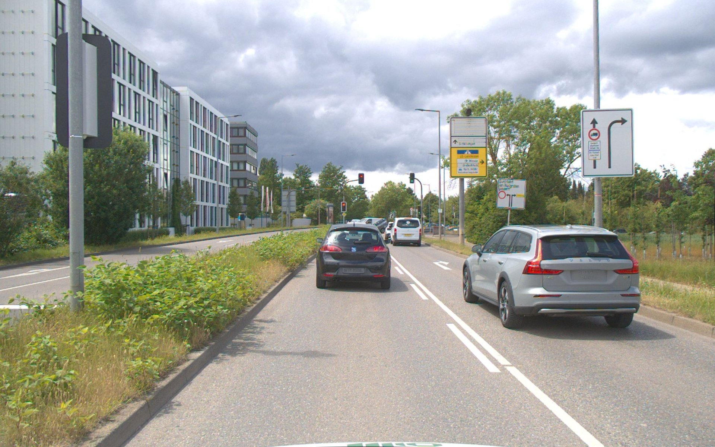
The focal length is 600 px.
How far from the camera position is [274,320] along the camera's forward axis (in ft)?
30.4

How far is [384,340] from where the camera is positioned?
7.87 meters

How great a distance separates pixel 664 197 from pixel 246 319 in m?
29.8

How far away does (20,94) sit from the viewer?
149 feet

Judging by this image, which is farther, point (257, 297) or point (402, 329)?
point (257, 297)

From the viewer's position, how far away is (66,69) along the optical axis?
7.65 meters

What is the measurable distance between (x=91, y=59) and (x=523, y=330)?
22.2ft

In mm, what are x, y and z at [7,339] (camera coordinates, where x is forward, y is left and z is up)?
(5557, 3289, -1057)

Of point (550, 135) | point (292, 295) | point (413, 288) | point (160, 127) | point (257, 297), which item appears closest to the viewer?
point (257, 297)

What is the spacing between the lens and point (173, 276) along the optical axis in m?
8.25

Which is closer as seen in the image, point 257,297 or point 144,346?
point 144,346

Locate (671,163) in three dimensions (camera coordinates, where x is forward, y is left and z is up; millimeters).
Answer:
(29589, -15193, 2631)

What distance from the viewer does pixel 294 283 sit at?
48.2 feet

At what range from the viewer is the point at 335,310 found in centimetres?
1046

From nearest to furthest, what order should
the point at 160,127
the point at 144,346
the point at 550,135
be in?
the point at 144,346, the point at 550,135, the point at 160,127

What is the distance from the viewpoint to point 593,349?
7.31 metres

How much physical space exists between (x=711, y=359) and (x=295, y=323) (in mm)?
5447

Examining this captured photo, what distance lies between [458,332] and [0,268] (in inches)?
667

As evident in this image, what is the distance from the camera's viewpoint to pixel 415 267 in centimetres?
2061

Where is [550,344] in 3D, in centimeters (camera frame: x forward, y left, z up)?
(777, -241, -153)

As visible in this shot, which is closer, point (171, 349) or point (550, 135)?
point (171, 349)

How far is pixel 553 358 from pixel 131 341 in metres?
4.52

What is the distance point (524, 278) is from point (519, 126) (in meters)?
51.0
